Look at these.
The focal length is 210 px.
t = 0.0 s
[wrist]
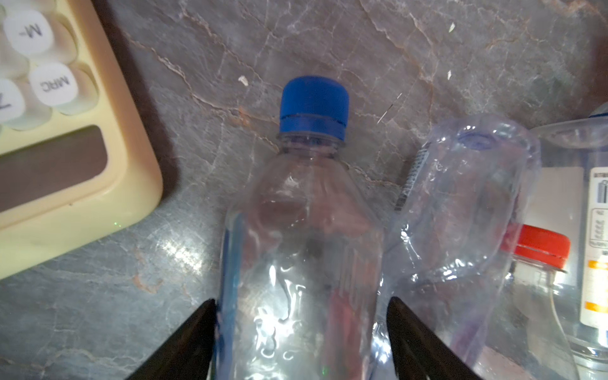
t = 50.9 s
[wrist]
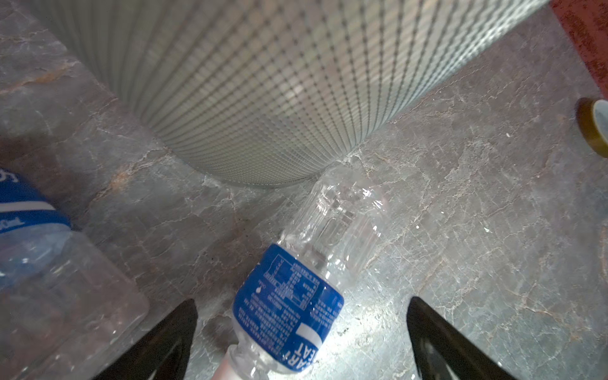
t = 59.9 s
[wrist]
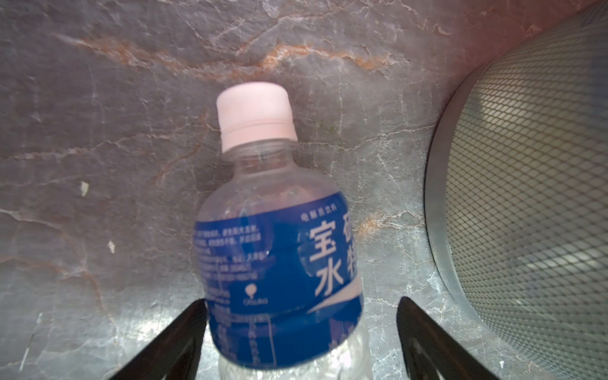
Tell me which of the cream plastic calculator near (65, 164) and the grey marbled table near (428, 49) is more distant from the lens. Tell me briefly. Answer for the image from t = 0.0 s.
Farther: the grey marbled table
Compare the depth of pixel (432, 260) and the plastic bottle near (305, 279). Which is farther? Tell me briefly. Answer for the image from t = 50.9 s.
Looks like pixel (432, 260).
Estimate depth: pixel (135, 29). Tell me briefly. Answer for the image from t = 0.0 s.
Approximately 0.110 m.
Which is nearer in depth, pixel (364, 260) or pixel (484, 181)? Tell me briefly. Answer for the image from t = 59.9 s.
Pixel (484, 181) is in front.
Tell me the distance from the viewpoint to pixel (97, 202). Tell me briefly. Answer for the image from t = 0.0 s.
Estimated at 0.090 m.
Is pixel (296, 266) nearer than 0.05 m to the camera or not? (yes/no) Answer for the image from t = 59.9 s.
no
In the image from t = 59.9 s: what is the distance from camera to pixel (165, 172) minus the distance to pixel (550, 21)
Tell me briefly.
Depth difference is -0.069 m.
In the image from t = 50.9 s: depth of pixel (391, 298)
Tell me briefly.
I'd estimate 0.202 m.
